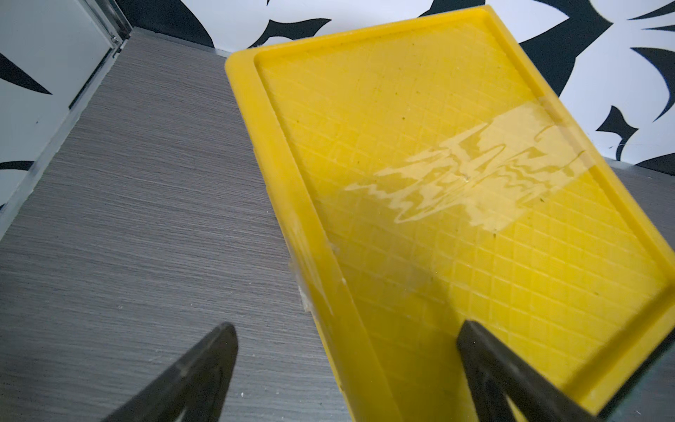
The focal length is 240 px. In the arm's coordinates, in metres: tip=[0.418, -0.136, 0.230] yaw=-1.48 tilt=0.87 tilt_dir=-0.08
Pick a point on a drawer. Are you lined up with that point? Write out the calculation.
Drawer: at (474, 175)
Spot straight below the gripper: (344, 336)
Gap right in the picture ≈ 0.063 m
Gap up in the picture ≈ 0.068 m
Picture right, in the arm's axes = (cos(yaw), sin(yaw)) = (cos(-1.48), sin(-1.48)) = (0.091, -0.996)
Picture up, in the arm's axes = (-sin(yaw), cos(yaw)) = (0.996, 0.091)
Move = gap right × picture right + gap up × picture up = 0.063 × (0.091, -0.996) + 0.068 × (0.996, 0.091) = (0.073, -0.057) m
New position = tip + move = (0.418, -0.136) + (0.073, -0.057) = (0.491, -0.193) m
Distance to move = √(0.073² + (-0.057)²) = 0.093 m
Lined up (within 0.02 m)? 0.093 ≥ 0.02, so no
